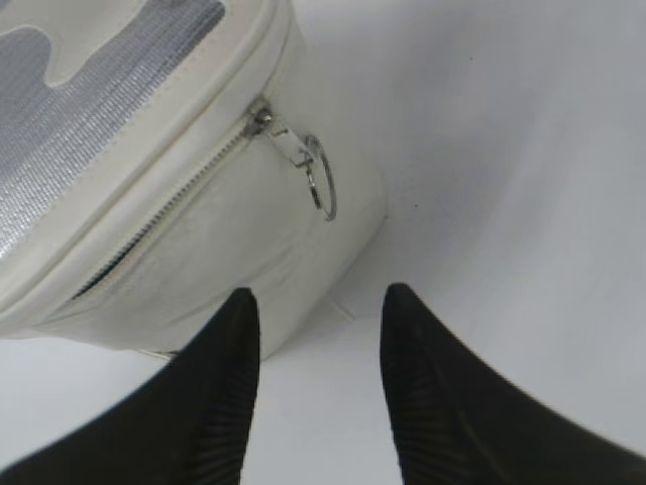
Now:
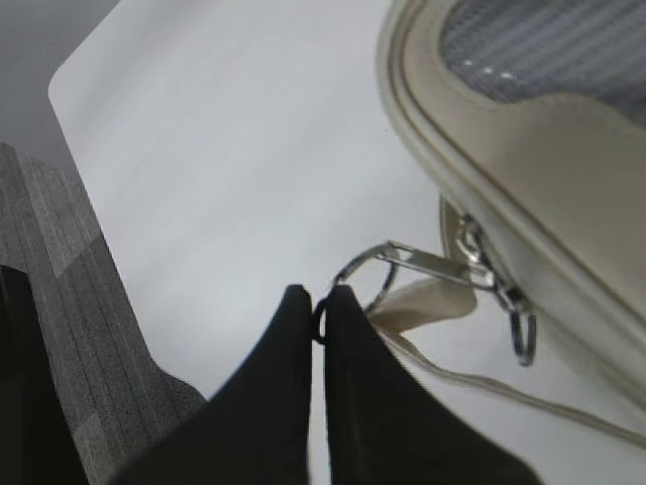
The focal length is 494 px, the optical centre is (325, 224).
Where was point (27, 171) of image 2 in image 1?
out of view
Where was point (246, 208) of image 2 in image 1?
out of view
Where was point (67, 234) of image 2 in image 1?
out of view
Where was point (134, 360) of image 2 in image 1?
out of view
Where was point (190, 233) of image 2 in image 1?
out of view
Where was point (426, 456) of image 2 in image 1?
on the gripper
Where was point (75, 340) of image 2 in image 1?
out of view
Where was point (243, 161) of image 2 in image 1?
out of view
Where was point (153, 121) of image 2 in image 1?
out of view
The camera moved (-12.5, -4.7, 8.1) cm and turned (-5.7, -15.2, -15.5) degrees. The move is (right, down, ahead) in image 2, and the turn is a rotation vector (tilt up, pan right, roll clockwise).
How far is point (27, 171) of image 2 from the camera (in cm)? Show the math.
In image 1: out of view, so can't triangulate
Depth ≈ 185.7 cm
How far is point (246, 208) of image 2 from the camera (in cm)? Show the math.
In image 1: out of view, so can't triangulate
Depth ≈ 32.0 cm
